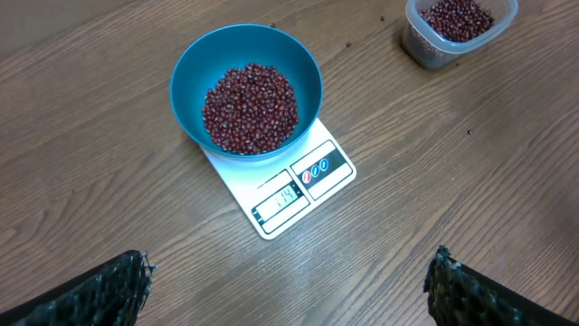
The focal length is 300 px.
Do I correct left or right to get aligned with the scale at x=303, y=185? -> right
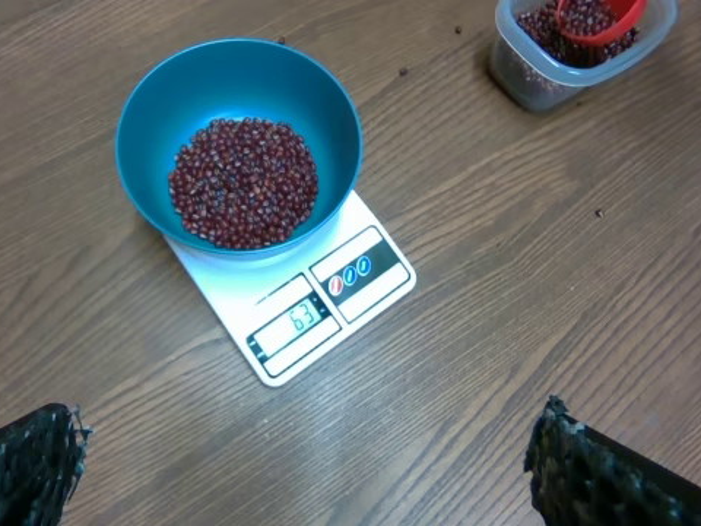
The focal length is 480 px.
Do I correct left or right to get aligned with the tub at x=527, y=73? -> right
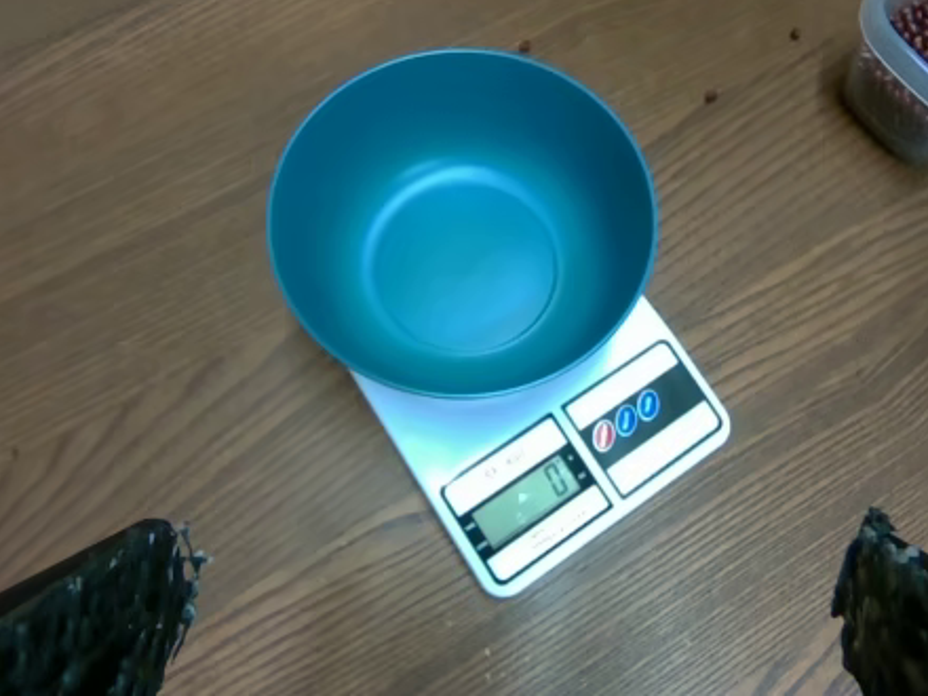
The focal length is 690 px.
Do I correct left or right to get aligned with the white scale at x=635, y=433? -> right
